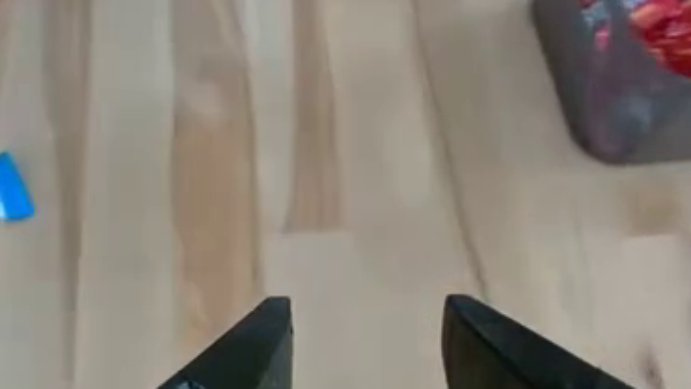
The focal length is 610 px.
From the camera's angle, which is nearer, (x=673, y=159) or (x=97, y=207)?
(x=97, y=207)

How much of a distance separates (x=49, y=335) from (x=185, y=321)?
2.39 inches

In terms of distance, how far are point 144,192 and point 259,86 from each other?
0.279 ft

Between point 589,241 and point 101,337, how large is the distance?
237mm

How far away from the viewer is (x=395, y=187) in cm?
30.9

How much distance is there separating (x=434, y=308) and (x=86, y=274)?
16.3 cm

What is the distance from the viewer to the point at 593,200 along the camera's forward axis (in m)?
0.314

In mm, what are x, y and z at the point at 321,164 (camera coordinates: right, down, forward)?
(-13, -15, 313)

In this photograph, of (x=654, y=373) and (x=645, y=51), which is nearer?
(x=645, y=51)

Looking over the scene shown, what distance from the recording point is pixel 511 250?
0.979 feet

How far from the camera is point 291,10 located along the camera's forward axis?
358 millimetres

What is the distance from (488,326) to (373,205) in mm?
211

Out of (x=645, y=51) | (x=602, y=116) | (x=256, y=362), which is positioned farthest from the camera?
(x=602, y=116)

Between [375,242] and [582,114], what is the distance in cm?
12.7

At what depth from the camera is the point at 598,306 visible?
28.9cm

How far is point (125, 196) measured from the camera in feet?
0.974

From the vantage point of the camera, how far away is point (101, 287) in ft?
0.904

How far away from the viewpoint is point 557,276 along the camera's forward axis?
0.964 ft

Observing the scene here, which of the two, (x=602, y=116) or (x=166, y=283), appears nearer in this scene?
(x=166, y=283)

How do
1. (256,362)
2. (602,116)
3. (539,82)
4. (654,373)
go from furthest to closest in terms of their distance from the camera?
(539,82)
(602,116)
(654,373)
(256,362)

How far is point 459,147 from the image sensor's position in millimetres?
323

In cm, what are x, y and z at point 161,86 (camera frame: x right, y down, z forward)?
(-10.0, -5.8, 32.8)

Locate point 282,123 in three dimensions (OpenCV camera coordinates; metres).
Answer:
(-0.034, -0.037, 0.322)
